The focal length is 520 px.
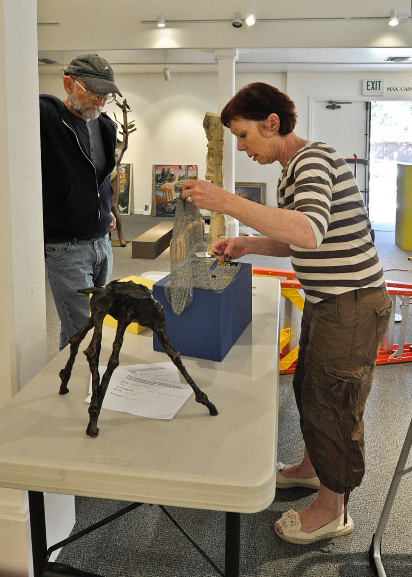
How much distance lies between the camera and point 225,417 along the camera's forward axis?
48.1 inches

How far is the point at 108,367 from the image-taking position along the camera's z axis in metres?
1.20

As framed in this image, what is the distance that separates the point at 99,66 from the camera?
2.14m

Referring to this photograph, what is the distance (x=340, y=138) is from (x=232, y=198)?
961cm

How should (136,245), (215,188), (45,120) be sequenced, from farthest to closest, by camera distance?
1. (136,245)
2. (45,120)
3. (215,188)

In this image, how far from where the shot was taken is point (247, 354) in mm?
1580

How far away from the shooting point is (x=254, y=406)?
127cm

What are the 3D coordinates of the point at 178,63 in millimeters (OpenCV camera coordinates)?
(-503, -4065, 9359)

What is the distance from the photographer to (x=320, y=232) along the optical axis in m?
1.30

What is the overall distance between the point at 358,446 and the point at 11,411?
3.55 feet

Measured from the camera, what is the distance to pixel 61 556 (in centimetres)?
186

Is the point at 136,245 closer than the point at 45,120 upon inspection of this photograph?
No

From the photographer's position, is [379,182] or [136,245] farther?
[379,182]

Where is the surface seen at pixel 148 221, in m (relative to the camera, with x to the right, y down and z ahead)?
(-1.16, -1.36, 10.49)

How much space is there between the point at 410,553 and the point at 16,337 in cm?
162

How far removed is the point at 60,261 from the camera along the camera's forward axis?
224cm

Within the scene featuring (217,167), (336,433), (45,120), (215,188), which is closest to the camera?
(215,188)

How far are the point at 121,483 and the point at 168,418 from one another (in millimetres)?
222

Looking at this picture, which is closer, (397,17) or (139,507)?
(139,507)

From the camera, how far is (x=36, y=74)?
5.21ft

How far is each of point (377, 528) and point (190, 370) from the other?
38.1 inches

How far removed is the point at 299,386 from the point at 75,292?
102cm

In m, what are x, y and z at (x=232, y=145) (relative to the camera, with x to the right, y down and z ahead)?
(0.39, -2.08, 7.52)
